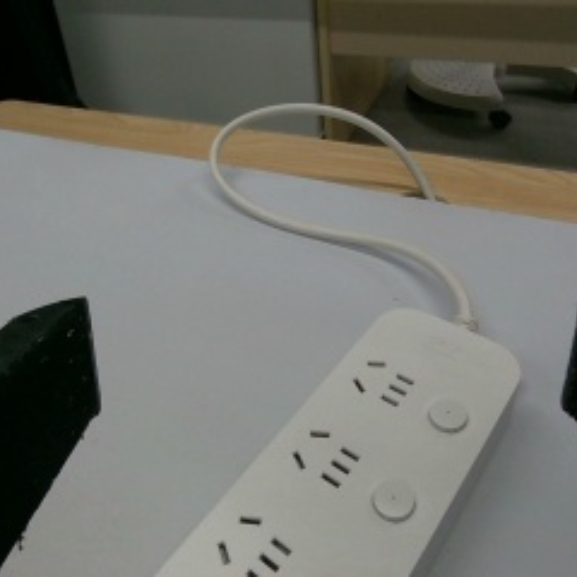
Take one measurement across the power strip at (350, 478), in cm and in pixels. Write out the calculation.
True size: about 6.5 cm
Endpoints: (286, 423), (426, 544)
Size in the image = sqrt((426 - 286)^2 + (544 - 423)^2) = 185 px
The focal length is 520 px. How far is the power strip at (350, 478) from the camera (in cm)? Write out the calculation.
Distance from the camera = focal length * true size / size in the image = 520 * 6.5 / 185 = 18.3 cm
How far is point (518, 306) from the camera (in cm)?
28.3
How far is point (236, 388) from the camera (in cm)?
26.2
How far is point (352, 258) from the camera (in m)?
0.327
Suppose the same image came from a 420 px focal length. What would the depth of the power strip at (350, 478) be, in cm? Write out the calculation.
Distance from the camera = focal length * true size / size in the image = 420 * 6.5 / 185 = 14.8 cm
